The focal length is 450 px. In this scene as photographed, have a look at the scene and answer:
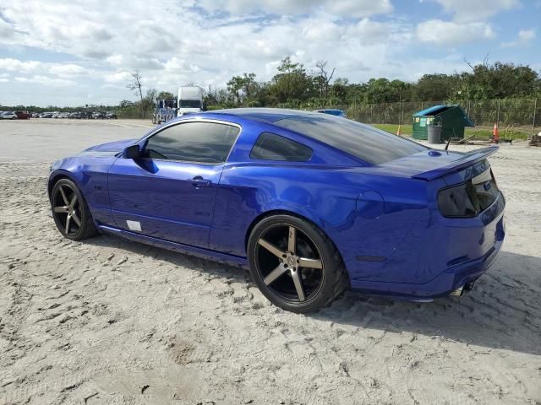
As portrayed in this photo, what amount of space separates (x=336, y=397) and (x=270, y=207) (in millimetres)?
1327

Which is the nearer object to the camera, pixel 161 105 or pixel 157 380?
pixel 157 380

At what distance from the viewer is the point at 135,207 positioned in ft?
13.4

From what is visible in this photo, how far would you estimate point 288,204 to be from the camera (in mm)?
3049

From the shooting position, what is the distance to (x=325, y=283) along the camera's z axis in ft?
9.78

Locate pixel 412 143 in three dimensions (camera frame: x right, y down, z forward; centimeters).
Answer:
(127, -52, 400)

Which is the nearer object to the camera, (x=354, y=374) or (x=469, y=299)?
(x=354, y=374)

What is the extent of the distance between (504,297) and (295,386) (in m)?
1.98

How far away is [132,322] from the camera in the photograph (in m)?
3.09

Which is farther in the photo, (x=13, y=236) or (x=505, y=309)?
(x=13, y=236)

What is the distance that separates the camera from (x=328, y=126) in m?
3.68

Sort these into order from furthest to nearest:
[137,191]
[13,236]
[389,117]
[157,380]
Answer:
[389,117] → [13,236] → [137,191] → [157,380]

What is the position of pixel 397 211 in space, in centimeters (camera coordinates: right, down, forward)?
(77, 5, 271)

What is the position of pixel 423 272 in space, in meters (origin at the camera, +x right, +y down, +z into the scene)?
(0.93, 0.43, 2.74)

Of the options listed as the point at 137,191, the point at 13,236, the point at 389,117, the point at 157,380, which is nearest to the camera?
the point at 157,380

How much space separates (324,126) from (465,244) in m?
1.50

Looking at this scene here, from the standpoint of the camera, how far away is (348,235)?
9.36 feet

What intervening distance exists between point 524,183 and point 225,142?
7271 millimetres

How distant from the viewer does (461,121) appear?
2047 centimetres

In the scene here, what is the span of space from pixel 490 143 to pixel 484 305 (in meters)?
18.2

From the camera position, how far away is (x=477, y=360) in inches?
104

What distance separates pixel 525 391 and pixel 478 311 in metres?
0.93

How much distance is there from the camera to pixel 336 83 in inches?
2790
